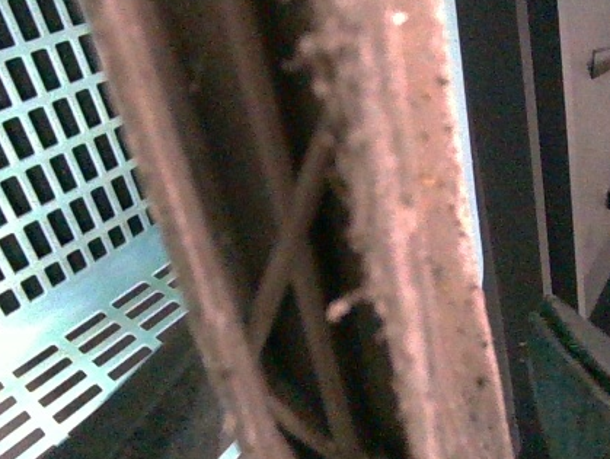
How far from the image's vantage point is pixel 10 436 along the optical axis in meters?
0.286

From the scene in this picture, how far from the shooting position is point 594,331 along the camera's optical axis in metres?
0.087

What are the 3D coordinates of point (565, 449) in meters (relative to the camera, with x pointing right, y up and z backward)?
(0.040, -0.033, -0.089)

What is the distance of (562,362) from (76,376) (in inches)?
11.07

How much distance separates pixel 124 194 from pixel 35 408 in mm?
129

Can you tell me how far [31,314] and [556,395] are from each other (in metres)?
0.313

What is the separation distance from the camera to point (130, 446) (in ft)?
0.223

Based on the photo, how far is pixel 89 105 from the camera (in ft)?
1.097

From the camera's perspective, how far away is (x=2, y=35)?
29.4 centimetres

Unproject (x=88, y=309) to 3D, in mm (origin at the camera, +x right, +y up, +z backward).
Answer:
(-128, -47, -352)

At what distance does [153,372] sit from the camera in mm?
79

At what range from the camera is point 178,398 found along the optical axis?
7.6 centimetres

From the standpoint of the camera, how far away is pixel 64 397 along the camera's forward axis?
30.1 centimetres

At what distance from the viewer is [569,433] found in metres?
0.087

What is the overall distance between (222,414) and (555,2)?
68.3cm

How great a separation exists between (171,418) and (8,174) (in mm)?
283

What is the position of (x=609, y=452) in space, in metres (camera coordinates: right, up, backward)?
(0.040, -0.030, -0.077)
